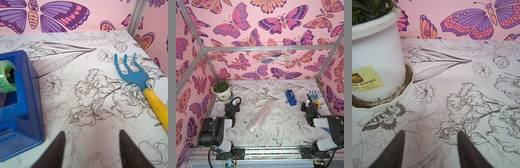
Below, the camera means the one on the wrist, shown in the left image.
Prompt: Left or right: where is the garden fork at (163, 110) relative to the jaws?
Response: right

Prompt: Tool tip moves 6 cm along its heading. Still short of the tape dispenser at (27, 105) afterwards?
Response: no

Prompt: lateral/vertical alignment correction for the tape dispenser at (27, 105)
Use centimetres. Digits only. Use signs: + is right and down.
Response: (-9.3, -0.2)

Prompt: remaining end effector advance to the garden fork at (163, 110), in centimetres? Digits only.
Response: 6.9

